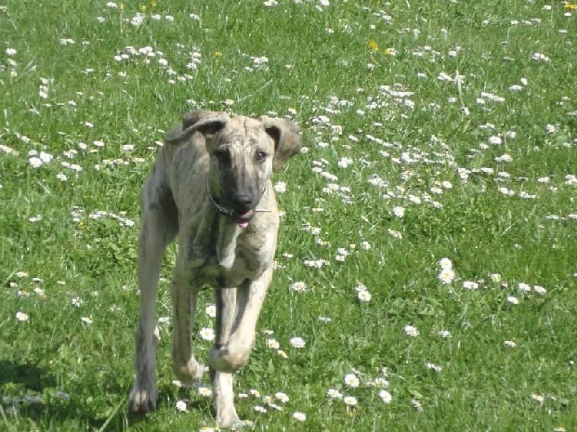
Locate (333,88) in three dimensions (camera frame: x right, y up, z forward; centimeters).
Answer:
(43, 121, 2106)

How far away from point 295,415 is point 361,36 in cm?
1245

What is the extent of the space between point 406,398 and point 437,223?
4270 mm

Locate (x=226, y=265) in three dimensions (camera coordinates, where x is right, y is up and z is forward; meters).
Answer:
(-0.31, -0.24, 10.91)

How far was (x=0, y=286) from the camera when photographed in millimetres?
13633

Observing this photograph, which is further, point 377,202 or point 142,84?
point 142,84

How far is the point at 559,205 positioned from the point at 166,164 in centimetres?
598

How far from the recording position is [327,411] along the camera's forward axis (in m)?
12.0

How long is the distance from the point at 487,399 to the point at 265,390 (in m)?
1.24

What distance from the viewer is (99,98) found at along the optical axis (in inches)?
760

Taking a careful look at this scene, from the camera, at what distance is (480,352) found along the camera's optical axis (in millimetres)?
13383

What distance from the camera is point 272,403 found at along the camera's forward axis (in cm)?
1194

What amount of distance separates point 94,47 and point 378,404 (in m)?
9.66

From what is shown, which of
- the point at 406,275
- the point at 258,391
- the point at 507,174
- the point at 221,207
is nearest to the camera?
the point at 221,207

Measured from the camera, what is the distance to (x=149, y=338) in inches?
462

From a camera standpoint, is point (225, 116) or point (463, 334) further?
point (463, 334)

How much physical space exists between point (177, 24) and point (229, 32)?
592 mm

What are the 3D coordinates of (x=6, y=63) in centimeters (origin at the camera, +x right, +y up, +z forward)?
(-257, 139, 2009)

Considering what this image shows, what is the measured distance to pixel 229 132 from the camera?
415 inches

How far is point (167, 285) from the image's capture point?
47.9 ft

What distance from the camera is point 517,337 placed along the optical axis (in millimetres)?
13808

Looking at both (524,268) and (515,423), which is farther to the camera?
(524,268)

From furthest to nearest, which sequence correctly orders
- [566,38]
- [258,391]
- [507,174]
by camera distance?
[566,38], [507,174], [258,391]
